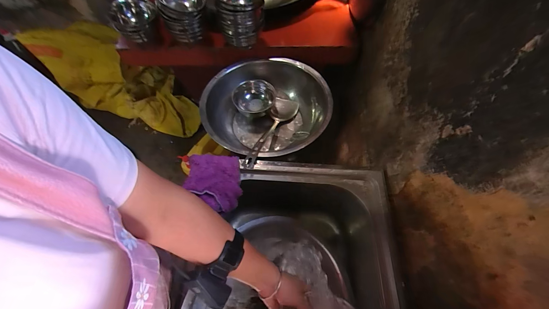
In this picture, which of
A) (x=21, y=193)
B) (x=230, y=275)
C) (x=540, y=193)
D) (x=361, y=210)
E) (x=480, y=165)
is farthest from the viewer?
(x=361, y=210)

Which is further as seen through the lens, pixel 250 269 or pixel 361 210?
pixel 361 210

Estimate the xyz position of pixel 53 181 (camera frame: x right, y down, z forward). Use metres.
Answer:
(-0.152, 0.018, 0.159)

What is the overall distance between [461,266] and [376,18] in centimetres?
63.4

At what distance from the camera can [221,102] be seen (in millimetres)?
765

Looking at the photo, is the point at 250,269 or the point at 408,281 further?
the point at 408,281

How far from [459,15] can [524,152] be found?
22.4 cm

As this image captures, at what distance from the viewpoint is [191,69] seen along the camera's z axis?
4.524 feet

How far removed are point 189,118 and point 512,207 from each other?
1515mm

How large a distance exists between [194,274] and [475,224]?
1.307 ft

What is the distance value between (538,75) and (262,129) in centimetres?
60.9

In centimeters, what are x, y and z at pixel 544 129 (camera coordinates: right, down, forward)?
(27.3, -2.6, 23.4)

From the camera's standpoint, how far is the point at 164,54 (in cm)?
77.8

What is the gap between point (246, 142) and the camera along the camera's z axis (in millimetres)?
733

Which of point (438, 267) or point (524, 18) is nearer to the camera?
point (524, 18)

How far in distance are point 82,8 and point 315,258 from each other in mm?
1944

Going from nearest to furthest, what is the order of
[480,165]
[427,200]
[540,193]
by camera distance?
1. [540,193]
2. [480,165]
3. [427,200]

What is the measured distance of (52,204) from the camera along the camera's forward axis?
0.16 metres

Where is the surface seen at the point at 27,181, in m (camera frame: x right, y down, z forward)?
(-0.159, 0.018, 0.149)

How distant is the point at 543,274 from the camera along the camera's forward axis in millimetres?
234

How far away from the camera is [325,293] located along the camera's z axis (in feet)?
1.34

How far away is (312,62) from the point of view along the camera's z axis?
2.634 feet

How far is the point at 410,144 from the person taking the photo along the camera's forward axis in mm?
474
